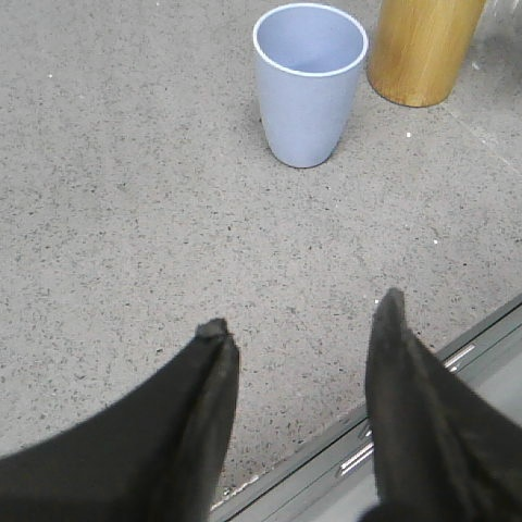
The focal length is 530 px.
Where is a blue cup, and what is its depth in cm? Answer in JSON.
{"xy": [311, 46], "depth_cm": 40.5}
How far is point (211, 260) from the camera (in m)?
0.381
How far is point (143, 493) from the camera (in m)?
0.063
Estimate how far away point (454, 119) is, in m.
0.484
